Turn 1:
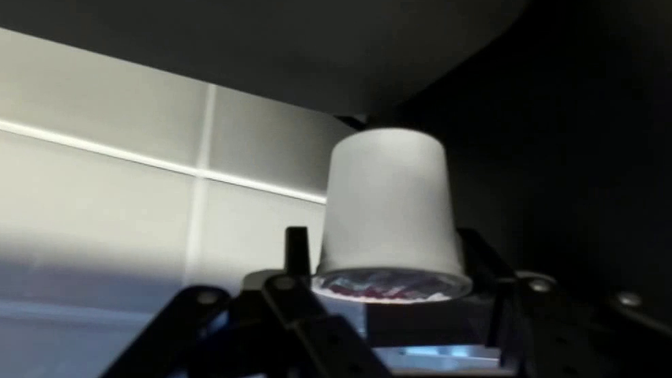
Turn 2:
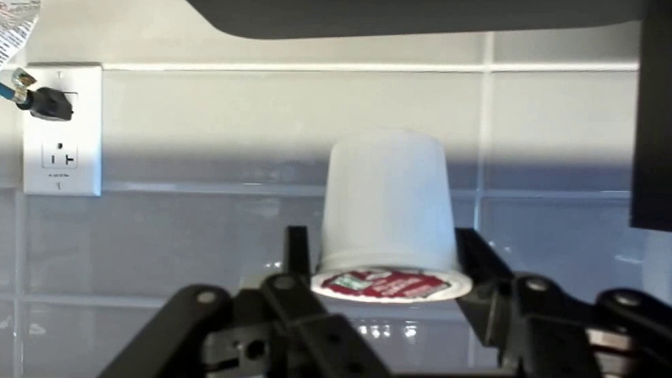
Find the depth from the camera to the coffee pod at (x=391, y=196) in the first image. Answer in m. 0.151
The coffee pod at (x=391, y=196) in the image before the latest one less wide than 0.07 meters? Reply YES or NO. YES
